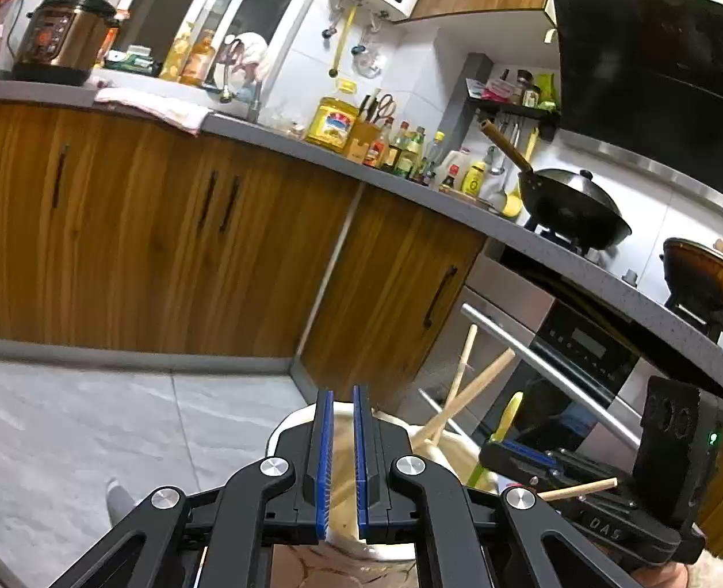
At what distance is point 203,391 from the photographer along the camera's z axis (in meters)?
1.01

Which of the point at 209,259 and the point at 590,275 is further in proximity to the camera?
the point at 209,259

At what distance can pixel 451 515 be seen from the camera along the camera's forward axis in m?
0.06

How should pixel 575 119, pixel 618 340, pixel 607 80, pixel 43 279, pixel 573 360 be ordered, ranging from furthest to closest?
pixel 575 119 → pixel 607 80 → pixel 43 279 → pixel 573 360 → pixel 618 340

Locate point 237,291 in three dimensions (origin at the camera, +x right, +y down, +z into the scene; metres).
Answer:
(-0.361, -0.010, 0.996)

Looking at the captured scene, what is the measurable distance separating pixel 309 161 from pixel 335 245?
0.29m

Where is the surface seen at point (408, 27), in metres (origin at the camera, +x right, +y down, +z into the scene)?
(0.230, -1.237, 1.297)

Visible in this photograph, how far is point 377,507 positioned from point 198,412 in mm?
1033

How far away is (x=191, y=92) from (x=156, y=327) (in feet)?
2.93

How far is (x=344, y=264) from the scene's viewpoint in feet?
3.54

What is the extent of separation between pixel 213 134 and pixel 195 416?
30.40 inches

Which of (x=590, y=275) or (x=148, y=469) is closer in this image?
(x=590, y=275)

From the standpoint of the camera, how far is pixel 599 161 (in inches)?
38.08

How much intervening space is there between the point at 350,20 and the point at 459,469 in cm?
162.8

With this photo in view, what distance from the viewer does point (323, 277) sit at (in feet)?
3.74

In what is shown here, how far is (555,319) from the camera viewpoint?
56.5 cm

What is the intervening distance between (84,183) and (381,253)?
31.19 inches

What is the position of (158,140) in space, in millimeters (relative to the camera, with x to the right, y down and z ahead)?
(-473, -370, 681)

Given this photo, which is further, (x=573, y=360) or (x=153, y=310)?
(x=153, y=310)

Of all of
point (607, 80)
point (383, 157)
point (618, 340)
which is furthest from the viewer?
point (383, 157)

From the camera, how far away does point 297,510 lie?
6.5 cm

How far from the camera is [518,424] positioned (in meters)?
0.60

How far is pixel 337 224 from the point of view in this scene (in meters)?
1.07
